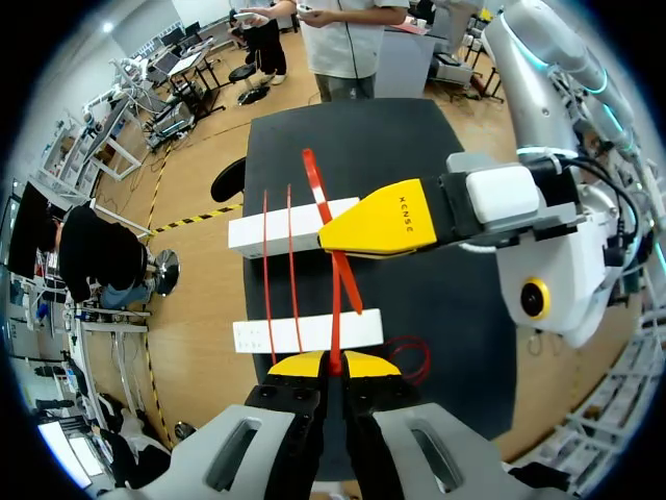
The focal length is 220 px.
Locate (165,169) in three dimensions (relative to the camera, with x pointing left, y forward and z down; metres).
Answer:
(1.783, 1.632, -0.917)

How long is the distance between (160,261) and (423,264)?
6.119 feet

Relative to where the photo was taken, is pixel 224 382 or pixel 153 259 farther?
pixel 153 259

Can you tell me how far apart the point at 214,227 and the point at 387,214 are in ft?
5.320

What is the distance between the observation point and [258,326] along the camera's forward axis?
377 mm

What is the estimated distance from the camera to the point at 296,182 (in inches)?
22.19

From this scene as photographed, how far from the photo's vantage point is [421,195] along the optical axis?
0.079 metres

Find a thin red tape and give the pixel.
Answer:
[335,314]

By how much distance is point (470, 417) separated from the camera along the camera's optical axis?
0.388 meters

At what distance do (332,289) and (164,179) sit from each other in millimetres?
2211

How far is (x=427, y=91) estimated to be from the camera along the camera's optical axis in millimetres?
1649

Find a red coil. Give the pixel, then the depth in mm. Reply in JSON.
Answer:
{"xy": [411, 355], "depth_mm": 449}

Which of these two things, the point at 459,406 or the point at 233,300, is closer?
the point at 459,406

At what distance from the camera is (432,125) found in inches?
23.25

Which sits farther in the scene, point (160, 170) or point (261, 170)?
point (160, 170)

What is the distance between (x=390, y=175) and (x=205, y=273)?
1361 mm

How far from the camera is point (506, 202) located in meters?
0.065

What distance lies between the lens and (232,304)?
4.167 ft

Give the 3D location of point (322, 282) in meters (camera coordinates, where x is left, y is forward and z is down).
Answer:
(0.036, 0.501, 0.058)
